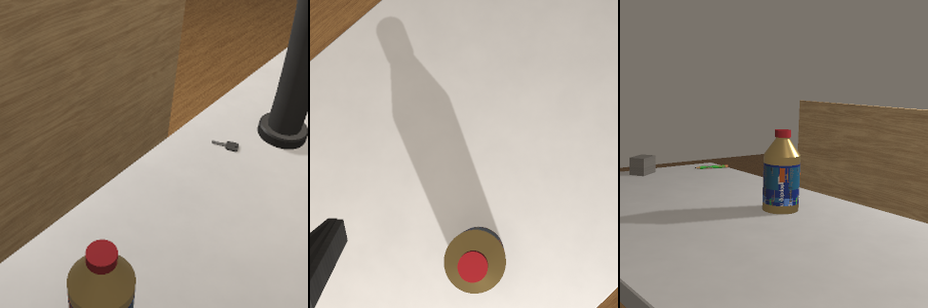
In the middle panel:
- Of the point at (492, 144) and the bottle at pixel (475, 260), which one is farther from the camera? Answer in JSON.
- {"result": "point at (492, 144)"}
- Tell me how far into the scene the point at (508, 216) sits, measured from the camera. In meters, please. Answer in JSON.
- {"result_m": 0.560}
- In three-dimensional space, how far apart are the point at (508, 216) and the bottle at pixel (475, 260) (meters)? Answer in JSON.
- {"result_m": 0.161}
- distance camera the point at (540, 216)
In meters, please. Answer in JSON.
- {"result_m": 0.557}
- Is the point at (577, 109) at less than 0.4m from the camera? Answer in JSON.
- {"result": false}
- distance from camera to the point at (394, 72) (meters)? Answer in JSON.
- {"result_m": 0.600}
